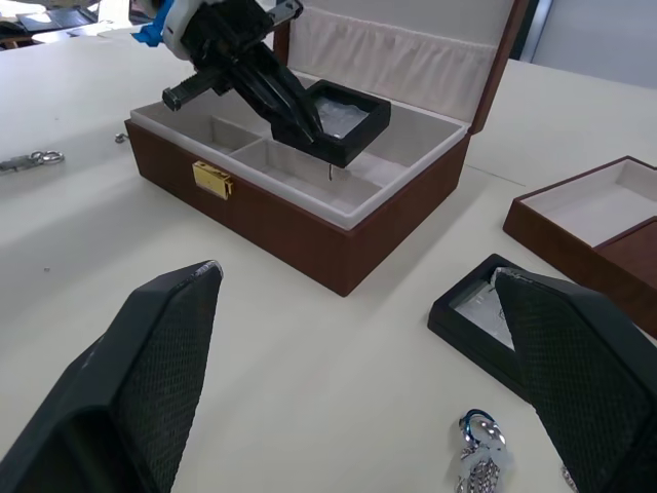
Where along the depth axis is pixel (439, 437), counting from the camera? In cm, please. 18.7 cm.
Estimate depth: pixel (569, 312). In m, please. 0.073 m.
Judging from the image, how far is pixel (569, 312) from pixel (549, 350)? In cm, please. 1.1 cm.
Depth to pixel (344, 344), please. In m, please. 0.226 m.
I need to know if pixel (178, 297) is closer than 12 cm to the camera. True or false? True.
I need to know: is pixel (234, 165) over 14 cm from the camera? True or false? True.
